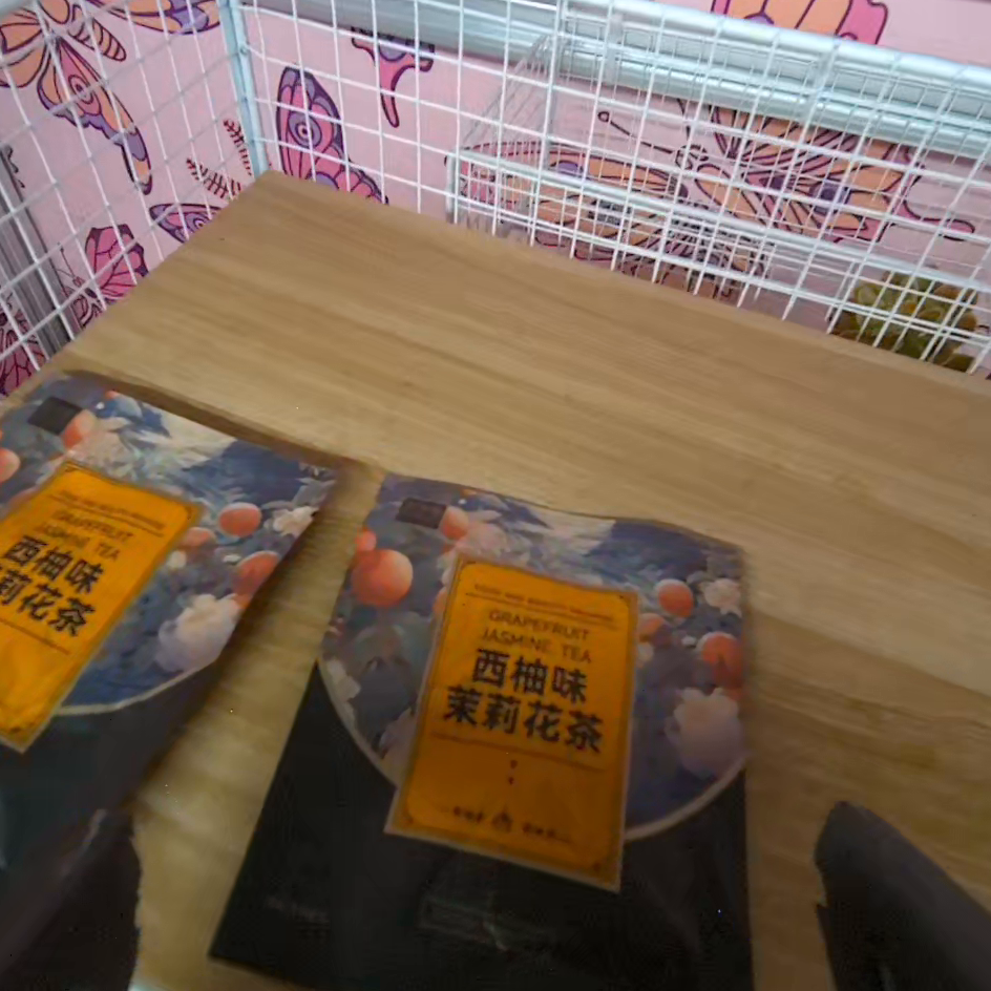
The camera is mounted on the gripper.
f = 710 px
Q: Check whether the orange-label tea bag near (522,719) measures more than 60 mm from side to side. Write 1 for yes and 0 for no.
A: 0
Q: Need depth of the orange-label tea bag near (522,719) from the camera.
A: Approximately 126 mm.
